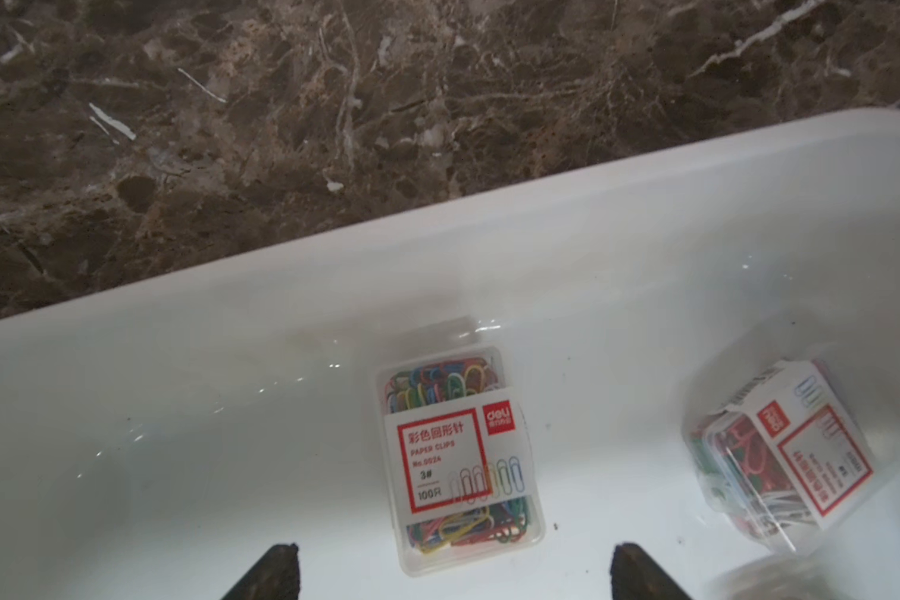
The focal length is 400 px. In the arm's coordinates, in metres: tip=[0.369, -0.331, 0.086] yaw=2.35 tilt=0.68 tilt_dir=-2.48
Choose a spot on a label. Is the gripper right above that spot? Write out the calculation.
Label: pixel (458, 459)
Going straight down, the gripper lands at: (440, 526)
Offset right in the image ≈ 0.006 m
Offset up in the image ≈ 0.021 m
Image right, in the arm's axes = (cos(yaw), sin(yaw)) = (cos(2.35), sin(2.35)) = (-0.703, 0.711)
Image up, in the arm's axes = (-sin(yaw), cos(yaw)) = (-0.711, -0.703)
Move = offset right * image right + offset up * image up = 0.006 * (-0.703, 0.711) + 0.021 * (-0.711, -0.703) = (-0.019, -0.010) m
New position = tip + move = (0.369, -0.331) + (-0.019, -0.010) = (0.350, -0.341) m
Length of the move = sqrt((-0.019)^2 + (-0.010)^2) = 0.021 m
Lined up (within 0.02 m)? 0.021 >= 0.02, so no
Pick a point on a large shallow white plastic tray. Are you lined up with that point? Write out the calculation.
Large shallow white plastic tray: pixel (137, 433)
Going straight down, the gripper lands at: (440, 526)
Offset right in the image ≈ -0.117 m
Offset up in the image ≈ 0.030 m
Image right, in the arm's axes = (cos(yaw), sin(yaw)) = (cos(2.35), sin(2.35)) = (-0.703, 0.711)
Image up, in the arm's axes = (-sin(yaw), cos(yaw)) = (-0.711, -0.703)
Move = offset right * image right + offset up * image up = -0.117 * (-0.703, 0.711) + 0.030 * (-0.711, -0.703) = (0.061, -0.104) m
New position = tip + move = (0.369, -0.331) + (0.061, -0.104) = (0.430, -0.435) m
Length of the move = sqrt(0.061^2 + (-0.104)^2) = 0.121 m
Lined up (within 0.02 m)? 0.121 >= 0.02, so no
